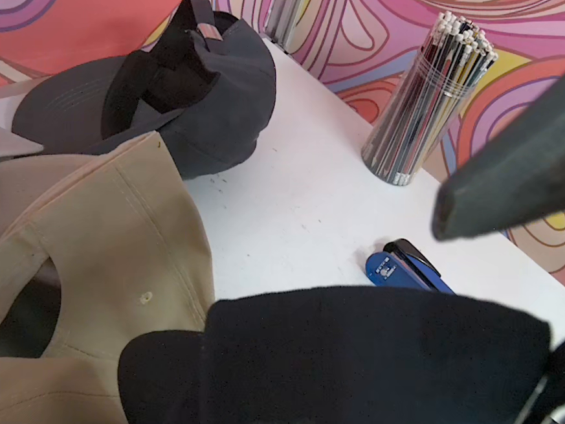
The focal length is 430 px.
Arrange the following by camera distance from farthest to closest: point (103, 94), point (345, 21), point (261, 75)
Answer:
point (345, 21)
point (103, 94)
point (261, 75)

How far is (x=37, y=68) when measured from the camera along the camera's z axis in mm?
510

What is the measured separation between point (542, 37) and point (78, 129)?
22.61 inches

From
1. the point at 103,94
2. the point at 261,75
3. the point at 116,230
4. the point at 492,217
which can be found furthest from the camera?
the point at 103,94

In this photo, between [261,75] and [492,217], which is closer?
[492,217]

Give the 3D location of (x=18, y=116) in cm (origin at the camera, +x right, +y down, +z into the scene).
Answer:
(-23.7, -7.8, 42.6)

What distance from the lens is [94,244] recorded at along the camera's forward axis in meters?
0.30

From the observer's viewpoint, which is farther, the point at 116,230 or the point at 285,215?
the point at 285,215

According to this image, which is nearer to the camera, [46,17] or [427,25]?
[46,17]

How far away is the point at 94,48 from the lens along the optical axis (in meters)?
0.55

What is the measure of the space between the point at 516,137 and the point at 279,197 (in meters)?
0.44

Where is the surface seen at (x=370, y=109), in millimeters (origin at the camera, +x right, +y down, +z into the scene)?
(157, -162, 770)

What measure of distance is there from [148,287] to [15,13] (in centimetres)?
31.6

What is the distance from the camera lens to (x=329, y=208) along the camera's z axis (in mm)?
521

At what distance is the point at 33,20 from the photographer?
482mm

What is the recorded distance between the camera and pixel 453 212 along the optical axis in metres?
0.07

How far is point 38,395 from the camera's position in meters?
0.21

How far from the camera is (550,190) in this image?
85 mm

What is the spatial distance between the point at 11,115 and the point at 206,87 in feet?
0.65

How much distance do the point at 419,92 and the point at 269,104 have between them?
21.4cm

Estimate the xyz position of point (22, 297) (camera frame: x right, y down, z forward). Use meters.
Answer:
(-0.168, 0.054, 0.292)

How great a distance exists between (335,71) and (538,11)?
0.32 meters

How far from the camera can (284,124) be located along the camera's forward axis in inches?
23.76
